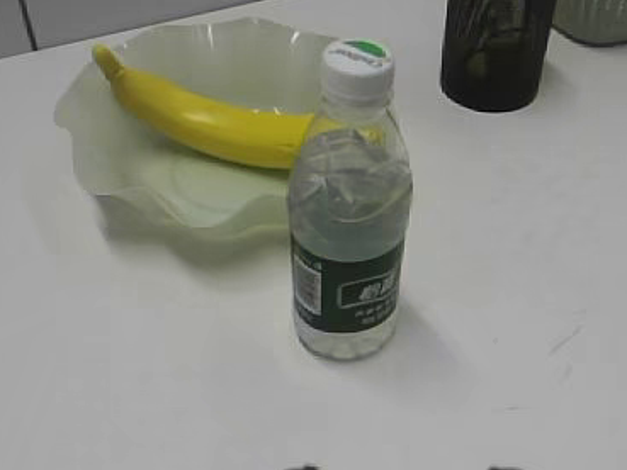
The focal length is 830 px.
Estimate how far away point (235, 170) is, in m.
0.564
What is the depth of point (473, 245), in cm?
52.4
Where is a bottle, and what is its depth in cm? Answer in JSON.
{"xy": [350, 187], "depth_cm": 37.4}
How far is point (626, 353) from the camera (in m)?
0.465
